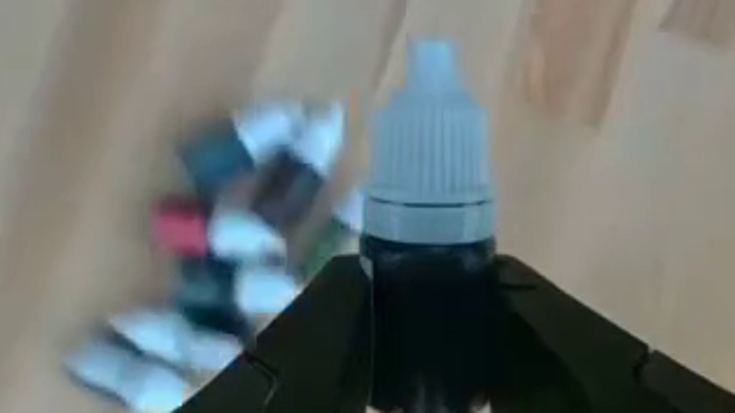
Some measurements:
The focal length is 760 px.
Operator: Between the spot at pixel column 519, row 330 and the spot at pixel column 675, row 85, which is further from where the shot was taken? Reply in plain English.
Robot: Measured from the camera, the farther of the spot at pixel column 675, row 85 and the spot at pixel column 519, row 330 is the spot at pixel column 675, row 85.
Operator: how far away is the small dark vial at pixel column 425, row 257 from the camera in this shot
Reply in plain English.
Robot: The small dark vial at pixel column 425, row 257 sits 94 millimetres from the camera.
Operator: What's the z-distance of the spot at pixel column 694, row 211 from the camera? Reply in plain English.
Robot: The spot at pixel column 694, row 211 is at a depth of 290 millimetres.
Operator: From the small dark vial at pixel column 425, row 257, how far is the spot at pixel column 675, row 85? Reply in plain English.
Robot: The vector from the small dark vial at pixel column 425, row 257 to the spot at pixel column 675, row 85 has a length of 238 millimetres.
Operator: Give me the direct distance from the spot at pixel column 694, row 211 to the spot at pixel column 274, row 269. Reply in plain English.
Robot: In the real scene, the spot at pixel column 694, row 211 and the spot at pixel column 274, row 269 are separated by 160 millimetres, point to point.
